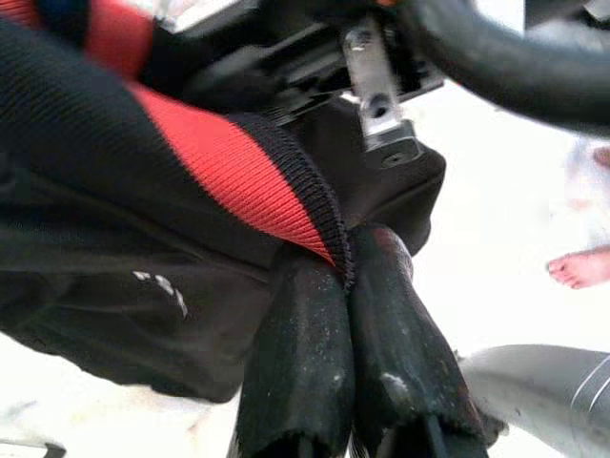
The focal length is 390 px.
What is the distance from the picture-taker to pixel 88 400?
736 mm

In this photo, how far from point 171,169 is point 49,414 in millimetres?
878

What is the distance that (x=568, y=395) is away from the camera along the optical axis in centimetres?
30.0

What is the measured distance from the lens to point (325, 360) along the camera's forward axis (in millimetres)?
55

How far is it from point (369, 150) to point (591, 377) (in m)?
0.300

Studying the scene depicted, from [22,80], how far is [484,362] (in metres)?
0.441

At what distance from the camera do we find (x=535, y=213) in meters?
0.973

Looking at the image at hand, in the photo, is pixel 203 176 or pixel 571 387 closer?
pixel 203 176

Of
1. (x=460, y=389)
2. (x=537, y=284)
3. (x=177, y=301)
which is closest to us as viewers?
(x=460, y=389)

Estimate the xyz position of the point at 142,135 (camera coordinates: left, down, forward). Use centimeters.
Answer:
(2.9, -1.7, 6.8)

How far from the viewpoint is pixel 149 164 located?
6.9 centimetres

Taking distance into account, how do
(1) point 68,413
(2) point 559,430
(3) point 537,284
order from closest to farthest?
(2) point 559,430 < (1) point 68,413 < (3) point 537,284

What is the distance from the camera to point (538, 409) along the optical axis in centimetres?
32.5

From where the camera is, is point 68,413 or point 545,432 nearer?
point 545,432

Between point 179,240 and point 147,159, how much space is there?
50mm

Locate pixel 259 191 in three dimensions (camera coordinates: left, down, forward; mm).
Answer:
(9, -7, 69)

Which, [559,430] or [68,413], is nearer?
[559,430]

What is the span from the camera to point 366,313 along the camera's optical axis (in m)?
0.062

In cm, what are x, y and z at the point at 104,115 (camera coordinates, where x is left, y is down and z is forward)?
(3.6, -2.0, 6.7)

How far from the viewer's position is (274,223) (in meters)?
0.071

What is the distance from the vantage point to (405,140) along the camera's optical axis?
0.107 meters

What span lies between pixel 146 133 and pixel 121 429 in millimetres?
830

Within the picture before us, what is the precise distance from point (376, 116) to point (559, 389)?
0.314 m
